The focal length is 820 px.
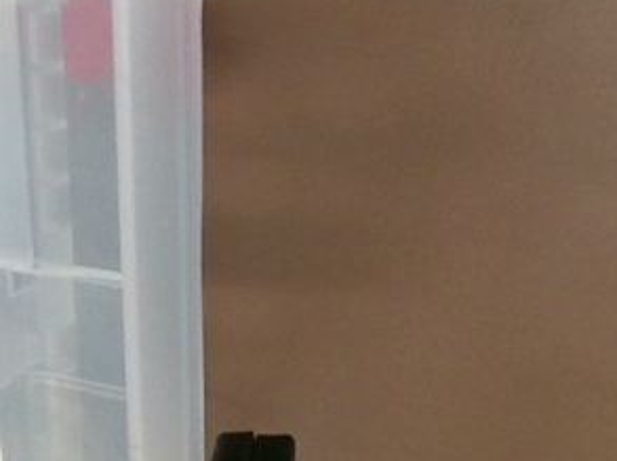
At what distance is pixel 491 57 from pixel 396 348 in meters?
0.121

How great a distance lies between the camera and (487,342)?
0.319 m

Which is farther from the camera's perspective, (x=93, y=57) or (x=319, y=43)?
(x=319, y=43)

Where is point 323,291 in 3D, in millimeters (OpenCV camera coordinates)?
(6, 24, 330)

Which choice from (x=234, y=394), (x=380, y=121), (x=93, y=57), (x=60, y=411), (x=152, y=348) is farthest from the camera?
(x=234, y=394)

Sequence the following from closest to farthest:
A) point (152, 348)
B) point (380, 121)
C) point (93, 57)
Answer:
point (152, 348) < point (93, 57) < point (380, 121)

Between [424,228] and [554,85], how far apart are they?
71 mm

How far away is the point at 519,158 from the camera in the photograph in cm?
29.1

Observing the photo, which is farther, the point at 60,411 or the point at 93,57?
the point at 60,411

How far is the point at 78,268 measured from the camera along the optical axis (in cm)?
26.5

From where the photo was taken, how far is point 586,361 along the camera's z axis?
31.2 cm

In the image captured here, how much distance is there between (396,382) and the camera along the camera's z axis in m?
0.335

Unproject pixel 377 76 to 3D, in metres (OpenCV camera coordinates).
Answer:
(0.025, -0.056, 0.293)

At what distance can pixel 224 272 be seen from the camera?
0.338 metres

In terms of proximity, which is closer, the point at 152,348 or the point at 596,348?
the point at 152,348

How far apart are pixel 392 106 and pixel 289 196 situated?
5.5cm

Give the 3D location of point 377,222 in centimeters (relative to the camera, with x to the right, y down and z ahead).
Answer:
(2.7, -0.4, 31.3)

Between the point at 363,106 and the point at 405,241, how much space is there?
5.4 centimetres

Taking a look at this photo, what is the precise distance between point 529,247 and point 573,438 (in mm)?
82

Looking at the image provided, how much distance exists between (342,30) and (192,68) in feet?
0.310

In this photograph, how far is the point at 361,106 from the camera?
0.979 ft

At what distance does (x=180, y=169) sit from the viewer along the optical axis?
0.213 m

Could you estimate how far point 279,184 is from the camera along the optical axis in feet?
1.042
